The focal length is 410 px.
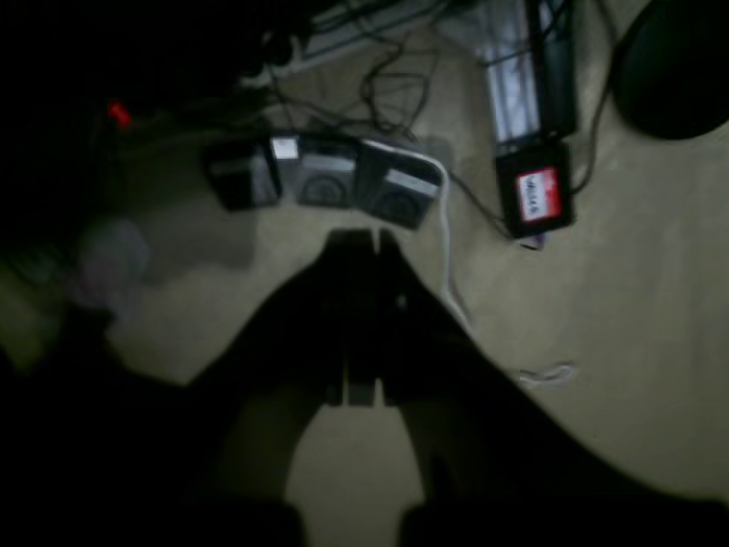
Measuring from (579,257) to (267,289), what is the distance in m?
0.575

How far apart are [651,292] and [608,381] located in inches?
8.87

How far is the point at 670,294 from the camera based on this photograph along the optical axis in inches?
30.40

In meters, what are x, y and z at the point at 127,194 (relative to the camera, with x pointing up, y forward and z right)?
(0.135, 0.700, -0.406)

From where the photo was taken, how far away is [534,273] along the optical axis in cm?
76.4

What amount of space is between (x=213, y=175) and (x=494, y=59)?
0.448 meters

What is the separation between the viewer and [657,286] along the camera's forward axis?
0.765 m

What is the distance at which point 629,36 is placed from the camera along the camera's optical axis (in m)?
0.576

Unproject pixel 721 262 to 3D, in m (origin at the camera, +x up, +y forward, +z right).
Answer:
(0.020, 0.736, 0.633)

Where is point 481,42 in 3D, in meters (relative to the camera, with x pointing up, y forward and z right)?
(0.309, 0.557, 0.156)

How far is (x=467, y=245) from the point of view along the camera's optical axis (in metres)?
0.742

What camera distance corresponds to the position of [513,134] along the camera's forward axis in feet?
1.986

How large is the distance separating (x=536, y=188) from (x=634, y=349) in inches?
18.19

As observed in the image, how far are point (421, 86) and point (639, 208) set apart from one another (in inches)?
16.53

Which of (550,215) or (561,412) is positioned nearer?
(550,215)

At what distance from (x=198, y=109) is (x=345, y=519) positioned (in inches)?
38.52

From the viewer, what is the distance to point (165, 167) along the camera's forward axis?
0.677 m

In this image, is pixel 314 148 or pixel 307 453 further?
pixel 307 453

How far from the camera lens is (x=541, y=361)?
0.864 metres

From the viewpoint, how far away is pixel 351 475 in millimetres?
947

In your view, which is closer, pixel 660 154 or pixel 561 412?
pixel 660 154
